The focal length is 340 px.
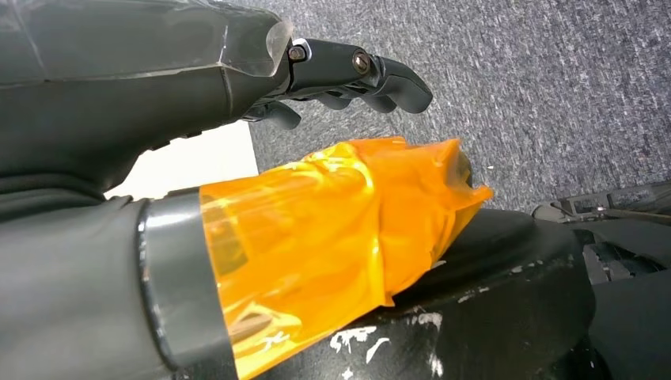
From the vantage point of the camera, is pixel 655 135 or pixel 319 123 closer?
pixel 655 135

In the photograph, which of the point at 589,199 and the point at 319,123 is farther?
the point at 319,123

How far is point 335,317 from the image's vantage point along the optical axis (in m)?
0.053

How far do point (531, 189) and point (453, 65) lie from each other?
23.1 cm

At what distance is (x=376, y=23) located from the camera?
2.159 ft

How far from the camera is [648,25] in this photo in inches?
15.23

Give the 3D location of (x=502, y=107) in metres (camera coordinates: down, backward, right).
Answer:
(-0.127, -0.507, 0.248)

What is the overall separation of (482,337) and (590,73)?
510mm

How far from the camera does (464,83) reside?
1.785ft

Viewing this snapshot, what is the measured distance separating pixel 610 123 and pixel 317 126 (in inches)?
21.56

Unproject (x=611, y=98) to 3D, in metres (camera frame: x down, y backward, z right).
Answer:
(-0.115, -0.414, 0.337)

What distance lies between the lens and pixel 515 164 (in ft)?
1.648

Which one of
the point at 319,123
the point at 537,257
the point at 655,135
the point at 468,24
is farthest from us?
the point at 319,123

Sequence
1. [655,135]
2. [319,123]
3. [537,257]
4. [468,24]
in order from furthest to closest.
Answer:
1. [319,123]
2. [468,24]
3. [655,135]
4. [537,257]

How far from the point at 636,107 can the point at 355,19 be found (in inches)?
19.61

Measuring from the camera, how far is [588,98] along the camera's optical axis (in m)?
0.430

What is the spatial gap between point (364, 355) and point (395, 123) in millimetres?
628

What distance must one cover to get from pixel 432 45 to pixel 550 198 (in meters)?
0.308

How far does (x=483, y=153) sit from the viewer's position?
53.4cm

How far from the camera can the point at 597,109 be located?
42.5 centimetres

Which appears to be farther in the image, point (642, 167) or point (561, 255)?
point (642, 167)

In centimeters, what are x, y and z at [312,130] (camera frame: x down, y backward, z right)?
(-14.9, -81.9, -5.4)

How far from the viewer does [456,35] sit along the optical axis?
0.545 metres
